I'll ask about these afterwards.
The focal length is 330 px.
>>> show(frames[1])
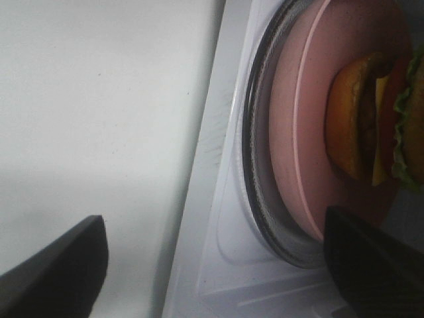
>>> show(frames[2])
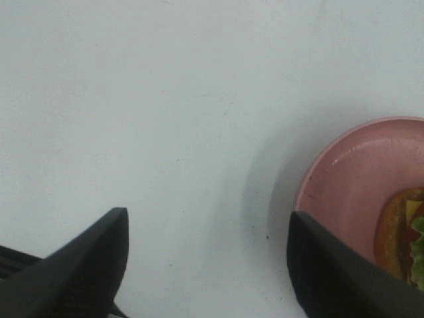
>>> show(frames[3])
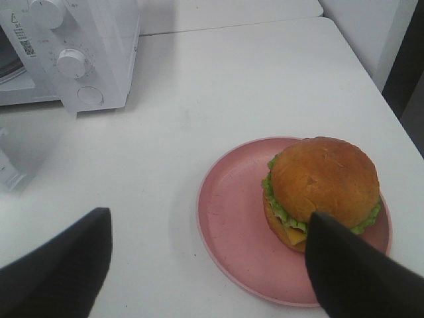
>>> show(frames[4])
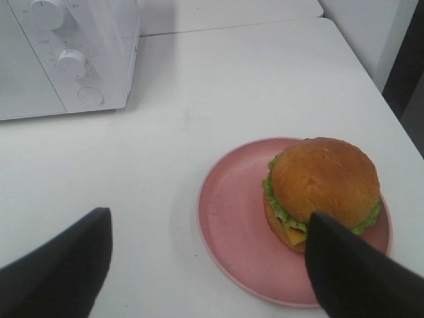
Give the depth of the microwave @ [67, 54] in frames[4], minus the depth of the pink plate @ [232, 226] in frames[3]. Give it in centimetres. 5.8
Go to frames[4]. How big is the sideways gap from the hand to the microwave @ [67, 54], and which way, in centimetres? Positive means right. -18.4
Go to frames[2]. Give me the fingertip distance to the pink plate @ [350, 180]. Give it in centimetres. 21.2
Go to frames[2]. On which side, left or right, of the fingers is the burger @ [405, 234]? right
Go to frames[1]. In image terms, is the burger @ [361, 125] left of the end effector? No.
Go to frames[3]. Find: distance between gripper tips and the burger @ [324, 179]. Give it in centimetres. 20.9
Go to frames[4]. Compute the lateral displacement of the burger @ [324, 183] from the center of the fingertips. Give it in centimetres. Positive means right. 10.6
